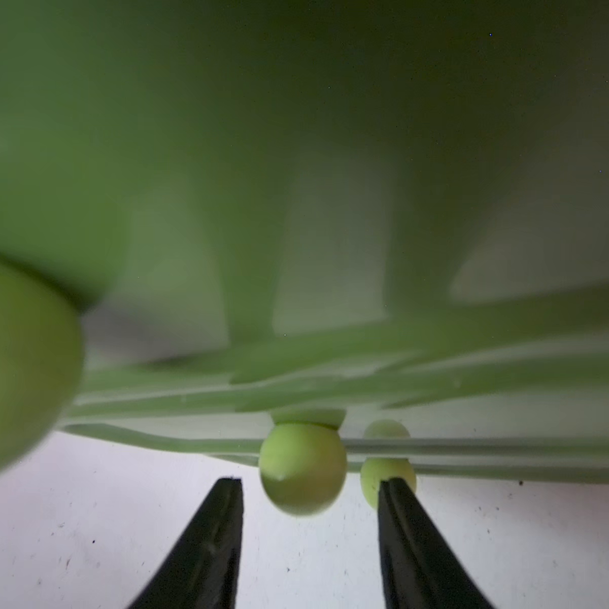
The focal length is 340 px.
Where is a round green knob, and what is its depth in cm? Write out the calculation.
Pixel: (303, 453)
Edge pixels: (259, 467), (346, 471)
Size in the image = sqrt((346 - 259)^2 + (471 - 467)^2) = 87 px
Actual size ≈ 2.5 cm
Depth = focal length * actual size / size in the image = 340 * 2.5 / 87 = 9.8 cm
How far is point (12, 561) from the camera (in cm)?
31.7
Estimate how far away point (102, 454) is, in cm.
32.2
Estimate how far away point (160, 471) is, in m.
0.28
